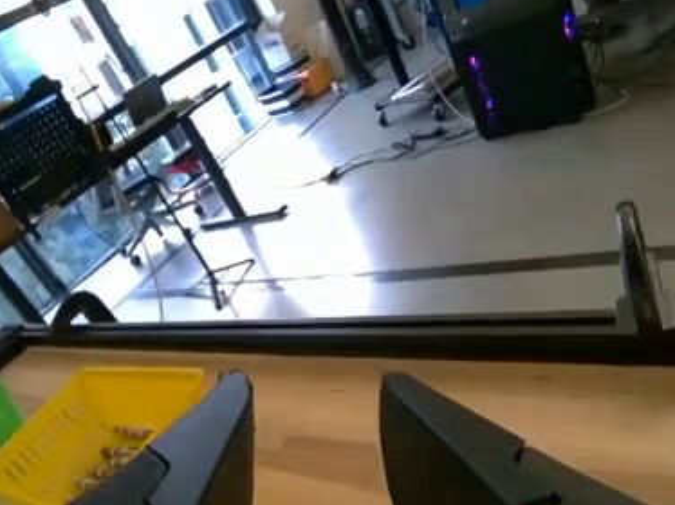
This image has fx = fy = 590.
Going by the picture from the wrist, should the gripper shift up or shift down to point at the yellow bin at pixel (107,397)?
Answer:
down
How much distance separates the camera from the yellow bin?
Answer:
45.1 centimetres
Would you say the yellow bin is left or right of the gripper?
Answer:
left
